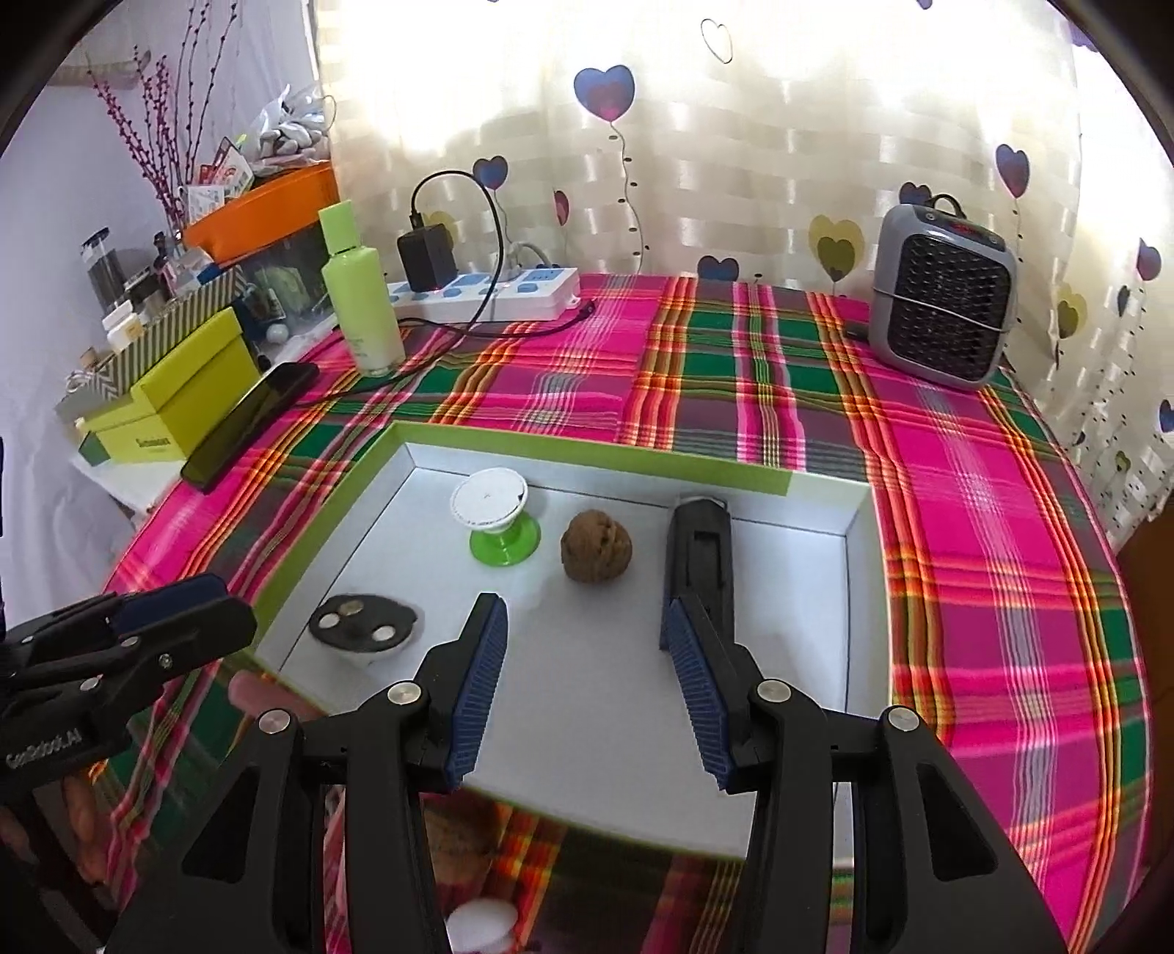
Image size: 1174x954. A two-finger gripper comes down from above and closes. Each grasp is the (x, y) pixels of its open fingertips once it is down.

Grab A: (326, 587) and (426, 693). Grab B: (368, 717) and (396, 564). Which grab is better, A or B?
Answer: B

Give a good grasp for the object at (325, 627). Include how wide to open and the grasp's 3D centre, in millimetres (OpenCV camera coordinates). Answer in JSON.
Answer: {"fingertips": [[357, 694], [384, 582]], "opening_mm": 56, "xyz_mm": [-92, 62, 173]}

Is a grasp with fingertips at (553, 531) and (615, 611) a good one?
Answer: No

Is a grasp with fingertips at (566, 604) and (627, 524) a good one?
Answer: Yes

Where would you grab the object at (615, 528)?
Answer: [[556, 591], [635, 534]]

